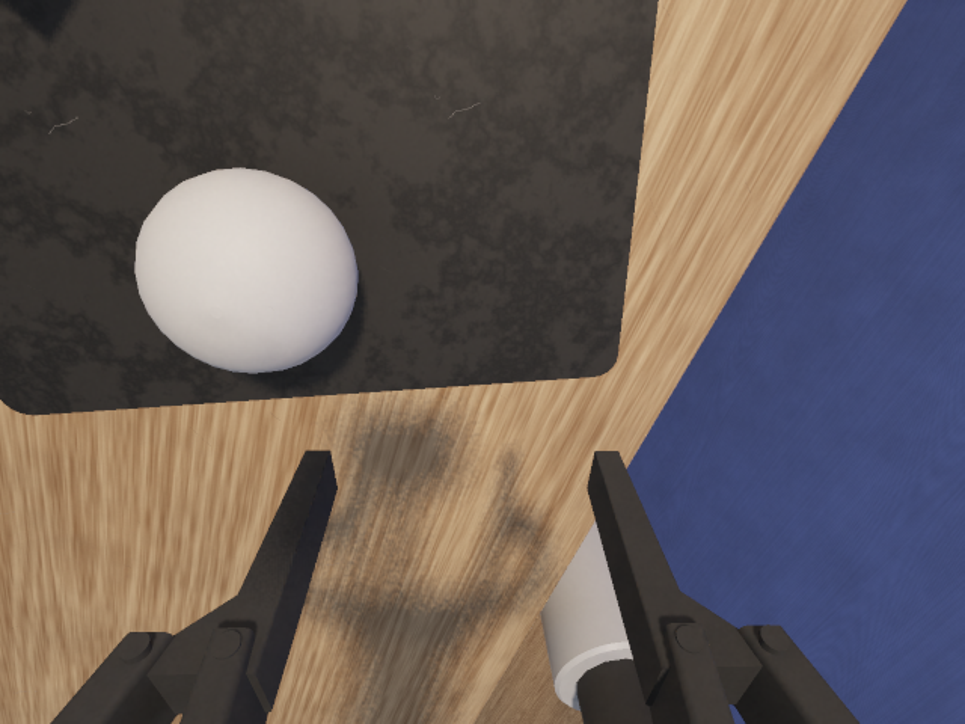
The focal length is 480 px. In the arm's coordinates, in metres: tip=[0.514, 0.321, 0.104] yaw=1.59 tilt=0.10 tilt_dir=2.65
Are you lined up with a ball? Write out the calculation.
Ball: at (246, 270)
Where the gripper would land: (453, 310)
Offset right in the picture ≈ -0.062 m
Offset up in the picture ≈ 0.041 m
Picture right, in the arm's axes = (cos(yaw), sin(yaw)) = (cos(1.59), sin(1.59)) = (-0.019, 1.000)
Picture up, in the arm's axes = (-sin(yaw), cos(yaw)) = (-1.000, -0.019)
Move = offset right × picture right + offset up × picture up = -0.062 × (-0.019, 1.000) + 0.041 × (-1.000, -0.019) = (-0.040, -0.063) m
Goal = tip + move = (0.514, 0.321) + (-0.040, -0.063) = (0.474, 0.258) m
Length of the move = √((-0.040)² + (-0.063)²) = 0.075 m
Lined up (within 0.02 m)? 0.075 ≥ 0.02, so no
